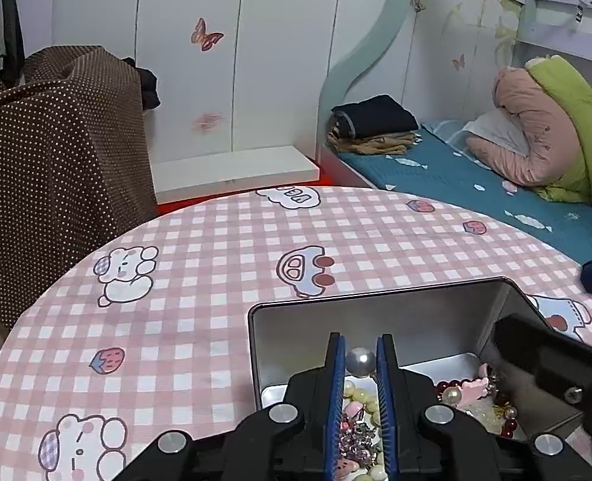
Along the viewing direction, how far away is the spot at pixel 440,361?
around 20.7 cm

Work out how far the spot at pixel 174,272 is from the spot at pixel 561,303.
around 33.8 cm

For this photo, is the spot at pixel 589,93 or the spot at pixel 301,256 closer to the camera?
the spot at pixel 301,256

Can you tell if the spot at pixel 132,437 is closer to the camera than the spot at pixel 561,303? Yes or no?
yes

If I drew a straight line from the spot at pixel 440,361 to the spot at pixel 315,202, how long would it be?
around 23.4 cm

What is the Euclidean distance between the spot at pixel 589,93 and the spot at pixel 301,256?
around 150.3 cm

Tell me the distance from the viewpoint to the spot at pixel 315,202.
around 39.6 cm

depth from camera for the spot at pixel 174,272
around 29.0 cm

